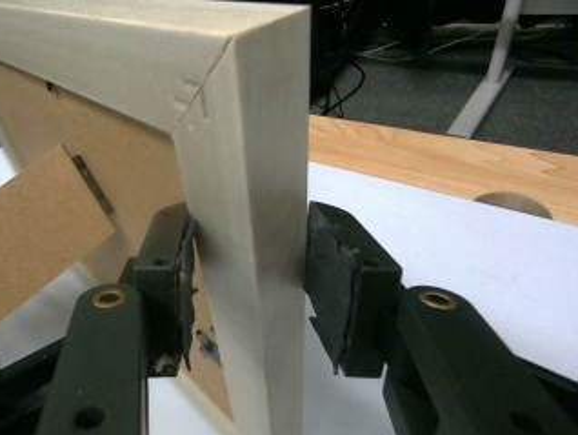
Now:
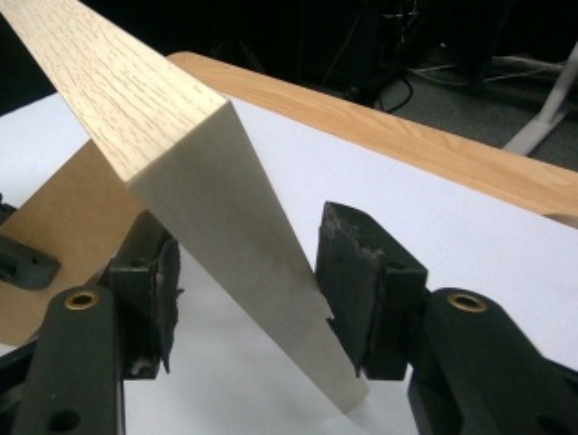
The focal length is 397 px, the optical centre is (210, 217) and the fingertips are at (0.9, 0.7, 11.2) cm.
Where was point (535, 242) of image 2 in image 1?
[468, 231]
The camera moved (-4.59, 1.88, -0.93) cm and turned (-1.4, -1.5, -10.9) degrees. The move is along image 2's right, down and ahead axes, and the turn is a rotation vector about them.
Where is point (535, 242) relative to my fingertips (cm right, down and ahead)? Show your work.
Match in image 1: (468, 231)
Lens distortion: small
With the camera's turn undone = (468, 231) rotated by (1.4, 1.5, 10.9) degrees = (476, 272)
Shift in x = 476 - 535 = -59 px
Pixels from centre = 476 - 210 = 266 px
Depth = (focal length * move right - pixels from centre * move ahead) / shift = (397 * (-4.59) - 266 * (-0.93)) / (-59) = (-1822.23 - (-247.38)) / (-59) = -1574.85 / (-59) = 26.7 cm
Right of the camera ~ 22.2 cm
Down from the camera ~ 1.7 cm
From the fingertips = (right, down, depth) - fingertips = (22.2, 1.7, 26.7) - (0.9, 0.7, 11.2) = (21.3, 1.0, 15.5) cm
Between the fingers? no
